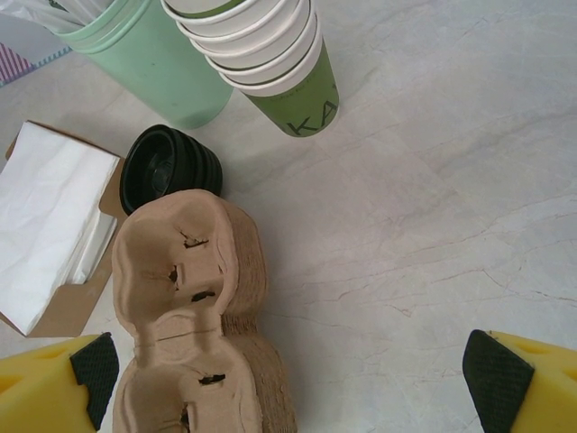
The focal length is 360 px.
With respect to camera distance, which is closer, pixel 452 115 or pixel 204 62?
pixel 452 115

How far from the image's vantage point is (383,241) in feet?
0.98

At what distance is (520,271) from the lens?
254 millimetres

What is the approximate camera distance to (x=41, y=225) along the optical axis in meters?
0.39

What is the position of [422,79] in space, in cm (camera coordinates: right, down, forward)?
(12.8, -12.8, 32.7)

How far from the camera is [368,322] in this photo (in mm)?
285

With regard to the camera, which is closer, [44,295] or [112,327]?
[44,295]

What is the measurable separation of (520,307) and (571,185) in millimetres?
98

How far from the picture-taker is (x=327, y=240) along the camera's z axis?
12.51 inches

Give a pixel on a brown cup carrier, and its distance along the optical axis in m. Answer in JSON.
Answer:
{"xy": [180, 298], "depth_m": 0.291}

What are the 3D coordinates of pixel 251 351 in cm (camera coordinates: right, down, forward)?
(-2.1, 8.8, 23.3)

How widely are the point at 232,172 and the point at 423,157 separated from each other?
7.55 inches

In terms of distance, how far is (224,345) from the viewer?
0.22 meters

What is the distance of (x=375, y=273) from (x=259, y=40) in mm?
196

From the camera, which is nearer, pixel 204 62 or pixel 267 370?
pixel 267 370

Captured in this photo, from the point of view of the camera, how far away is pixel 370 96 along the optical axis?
1.124 feet

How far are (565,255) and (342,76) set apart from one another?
0.25m

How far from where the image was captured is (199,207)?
10.63 inches
